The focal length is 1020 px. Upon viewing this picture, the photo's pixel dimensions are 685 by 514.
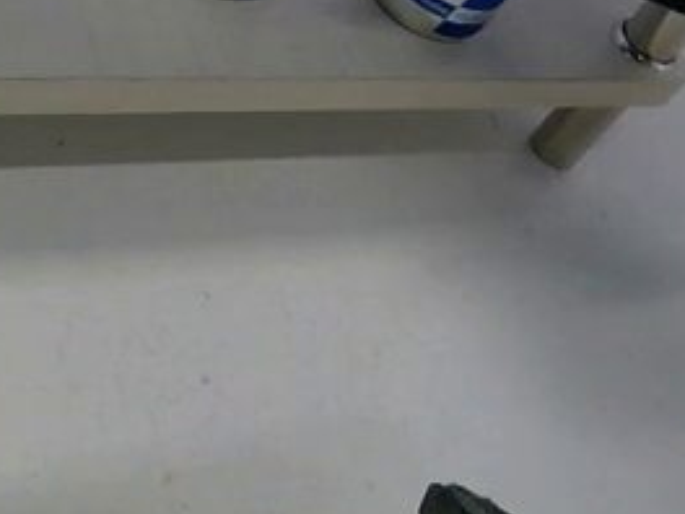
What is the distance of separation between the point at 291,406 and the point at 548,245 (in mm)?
163

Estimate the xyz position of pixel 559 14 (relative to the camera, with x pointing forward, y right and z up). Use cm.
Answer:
(45.0, 8.6, 9.8)

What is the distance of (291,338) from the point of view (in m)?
0.374

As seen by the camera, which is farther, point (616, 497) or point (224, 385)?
point (616, 497)

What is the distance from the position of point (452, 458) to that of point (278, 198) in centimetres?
12.3

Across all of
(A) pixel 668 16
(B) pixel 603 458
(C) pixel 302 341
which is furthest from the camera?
(A) pixel 668 16

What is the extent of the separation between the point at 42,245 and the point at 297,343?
99 millimetres

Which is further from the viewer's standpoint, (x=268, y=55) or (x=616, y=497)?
(x=616, y=497)

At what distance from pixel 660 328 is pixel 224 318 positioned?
20.4 cm

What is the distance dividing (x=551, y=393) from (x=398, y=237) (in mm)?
87

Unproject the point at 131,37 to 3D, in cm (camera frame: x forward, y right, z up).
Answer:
(33.4, -6.9, 7.1)

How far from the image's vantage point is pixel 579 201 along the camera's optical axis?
0.494m

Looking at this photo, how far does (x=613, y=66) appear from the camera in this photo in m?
0.446

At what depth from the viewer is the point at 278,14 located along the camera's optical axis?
0.373 m

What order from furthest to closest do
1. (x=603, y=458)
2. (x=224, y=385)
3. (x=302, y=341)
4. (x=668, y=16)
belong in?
1. (x=668, y=16)
2. (x=603, y=458)
3. (x=302, y=341)
4. (x=224, y=385)

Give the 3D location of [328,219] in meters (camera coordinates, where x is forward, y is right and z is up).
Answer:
(0.418, -0.007, 0.014)

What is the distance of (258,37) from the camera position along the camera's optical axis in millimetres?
362

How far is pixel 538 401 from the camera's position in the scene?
410mm

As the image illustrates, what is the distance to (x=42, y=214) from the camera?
358 mm

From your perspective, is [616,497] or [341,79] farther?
[616,497]

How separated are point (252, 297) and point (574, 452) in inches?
5.41

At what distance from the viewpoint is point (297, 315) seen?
1.252 feet

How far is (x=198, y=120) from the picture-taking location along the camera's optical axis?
419mm
